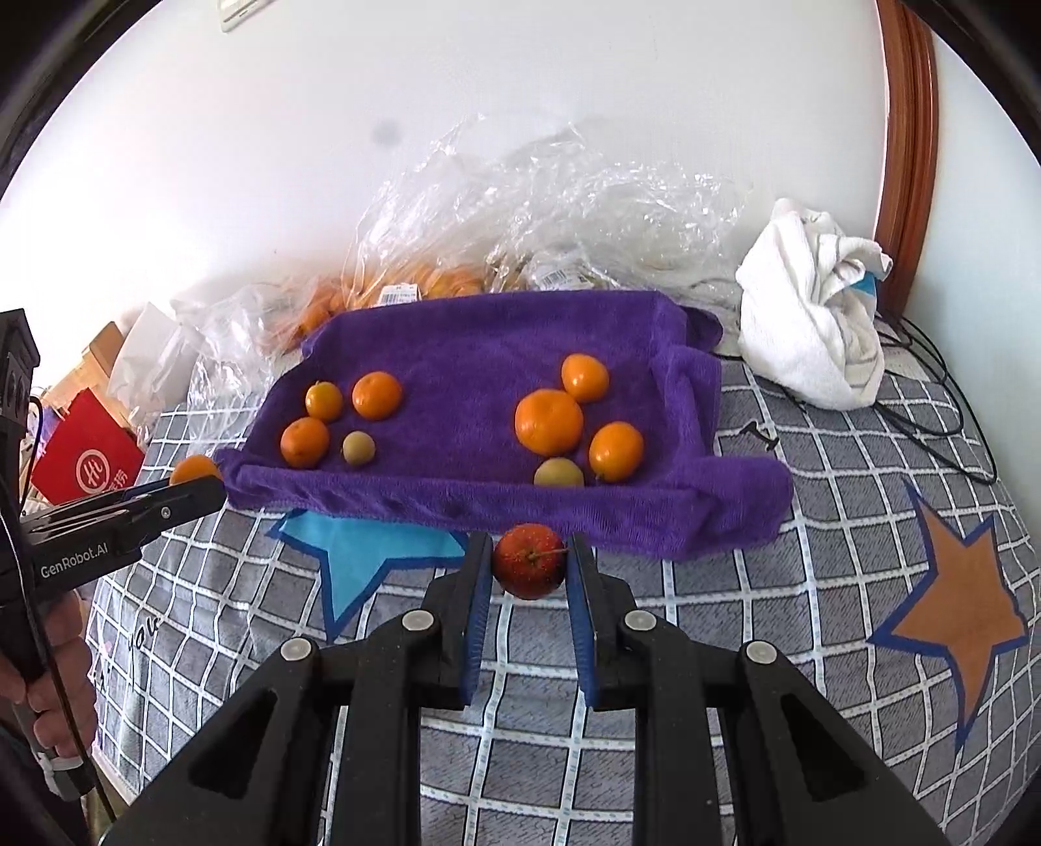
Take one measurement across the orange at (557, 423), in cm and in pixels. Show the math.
Real size ≈ 4.2 cm
Edges: (514, 423), (583, 423)
Apparent size = 583 − 514 = 69 px
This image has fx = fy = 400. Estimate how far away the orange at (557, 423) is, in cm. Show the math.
Depth = focal length × real size / apparent size = 400 × 4.2 / 69 = 24.3 cm
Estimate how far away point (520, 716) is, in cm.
16.2
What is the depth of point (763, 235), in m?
0.28
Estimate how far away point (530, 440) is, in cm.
24.5
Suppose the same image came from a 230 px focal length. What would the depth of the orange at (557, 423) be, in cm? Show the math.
Depth = focal length × real size / apparent size = 230 × 4.2 / 69 = 14.0 cm
